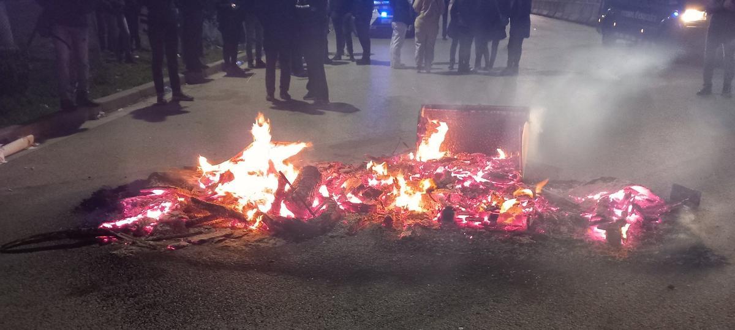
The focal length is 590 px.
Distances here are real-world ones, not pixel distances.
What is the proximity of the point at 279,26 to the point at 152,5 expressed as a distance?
77.0 inches

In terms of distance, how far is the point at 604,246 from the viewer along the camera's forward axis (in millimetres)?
4281

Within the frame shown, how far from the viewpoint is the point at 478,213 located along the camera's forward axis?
482 centimetres

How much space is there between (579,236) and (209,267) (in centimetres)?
269

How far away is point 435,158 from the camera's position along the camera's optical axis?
6.15 m

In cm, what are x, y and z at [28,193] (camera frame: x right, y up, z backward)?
(-315, -27, -551)

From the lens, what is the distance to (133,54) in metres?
14.6

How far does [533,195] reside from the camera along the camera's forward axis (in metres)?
5.11

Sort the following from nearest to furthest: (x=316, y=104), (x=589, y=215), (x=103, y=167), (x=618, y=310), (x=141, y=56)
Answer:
(x=618, y=310) < (x=589, y=215) < (x=103, y=167) < (x=316, y=104) < (x=141, y=56)

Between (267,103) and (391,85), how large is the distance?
2.94m

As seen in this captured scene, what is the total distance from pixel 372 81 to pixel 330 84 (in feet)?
3.00

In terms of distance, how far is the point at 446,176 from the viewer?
5.60m

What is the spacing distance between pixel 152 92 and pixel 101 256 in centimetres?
719

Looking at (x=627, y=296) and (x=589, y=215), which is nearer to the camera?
(x=627, y=296)

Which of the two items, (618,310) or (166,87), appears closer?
(618,310)

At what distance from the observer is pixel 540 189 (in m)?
5.21

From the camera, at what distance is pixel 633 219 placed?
15.2ft

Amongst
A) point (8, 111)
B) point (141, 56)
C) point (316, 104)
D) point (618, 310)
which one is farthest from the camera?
point (141, 56)

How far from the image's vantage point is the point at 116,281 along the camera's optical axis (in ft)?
12.5

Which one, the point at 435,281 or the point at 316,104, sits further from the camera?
the point at 316,104

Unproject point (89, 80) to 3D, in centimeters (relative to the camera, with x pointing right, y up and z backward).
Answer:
(-514, 156, -1097)

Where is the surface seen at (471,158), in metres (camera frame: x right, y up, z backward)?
(1.06, 0.07, -6.01)

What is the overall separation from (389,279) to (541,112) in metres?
3.56
